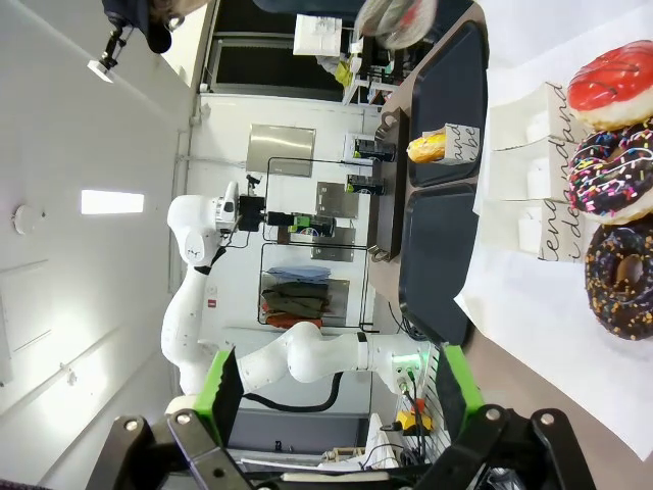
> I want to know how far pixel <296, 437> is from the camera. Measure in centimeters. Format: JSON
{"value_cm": 351.9}
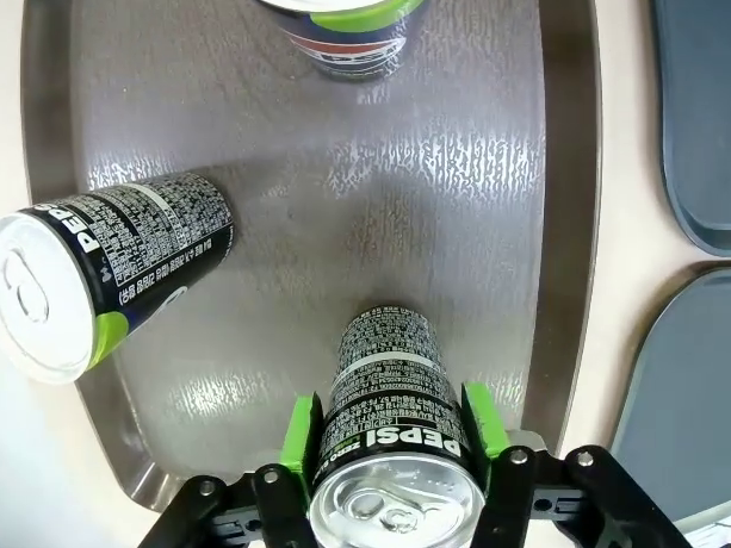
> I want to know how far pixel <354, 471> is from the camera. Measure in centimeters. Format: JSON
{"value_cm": 9.8}
